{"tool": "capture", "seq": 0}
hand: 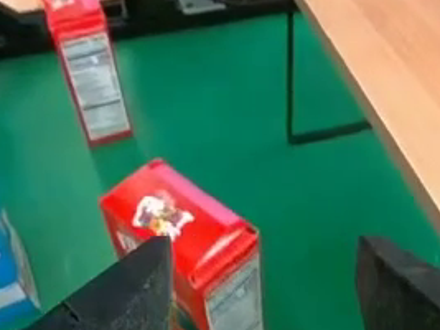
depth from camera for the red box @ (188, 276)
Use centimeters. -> I'd estimate 22.9 centimetres.
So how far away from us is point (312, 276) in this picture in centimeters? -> It's 36.7 centimetres away.
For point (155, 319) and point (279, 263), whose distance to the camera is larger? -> Point (279, 263), it's more distant.
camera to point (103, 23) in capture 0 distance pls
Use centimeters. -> Its depth is about 40.9 centimetres.
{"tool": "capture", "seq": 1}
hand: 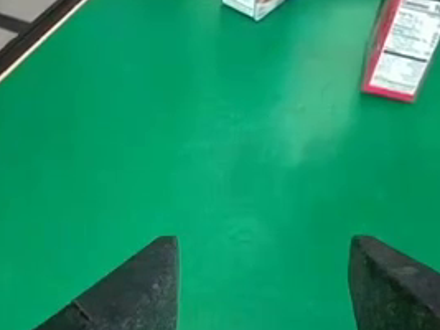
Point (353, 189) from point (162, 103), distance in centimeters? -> Close to 16.2 centimetres.
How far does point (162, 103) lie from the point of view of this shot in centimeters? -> It's 42.5 centimetres away.
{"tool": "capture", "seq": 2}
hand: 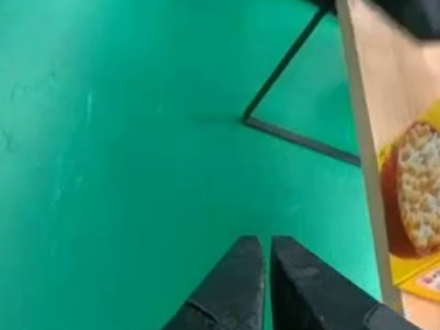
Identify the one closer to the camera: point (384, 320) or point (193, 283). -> It looks like point (384, 320) is nearer.
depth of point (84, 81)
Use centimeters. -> 40.3 centimetres or so.
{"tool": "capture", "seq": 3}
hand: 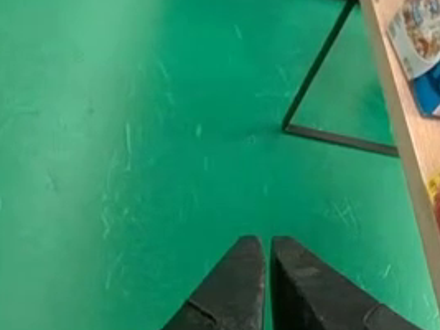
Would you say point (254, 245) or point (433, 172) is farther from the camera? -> It would be point (433, 172).
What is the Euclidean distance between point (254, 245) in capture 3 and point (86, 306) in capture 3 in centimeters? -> Approximately 23.6 centimetres.
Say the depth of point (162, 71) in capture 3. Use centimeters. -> Its depth is about 45.5 centimetres.
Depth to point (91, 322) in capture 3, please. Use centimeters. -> That's 30.5 centimetres.
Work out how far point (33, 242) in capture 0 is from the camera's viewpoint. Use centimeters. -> 41.2 centimetres from the camera.
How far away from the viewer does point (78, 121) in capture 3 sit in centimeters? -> 39.5 centimetres.
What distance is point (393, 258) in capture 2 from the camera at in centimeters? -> 21.2 centimetres or so.
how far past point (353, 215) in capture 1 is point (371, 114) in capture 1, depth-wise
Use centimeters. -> 6.4 centimetres.
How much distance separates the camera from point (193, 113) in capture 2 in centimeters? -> Roughly 43.4 centimetres.
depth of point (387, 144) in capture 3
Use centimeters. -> About 47.8 centimetres.
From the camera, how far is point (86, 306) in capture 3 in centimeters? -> Somewhere near 31.1 centimetres.
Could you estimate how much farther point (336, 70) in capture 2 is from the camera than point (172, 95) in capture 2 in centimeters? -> Point (336, 70) in capture 2 sits 13.1 centimetres further back.
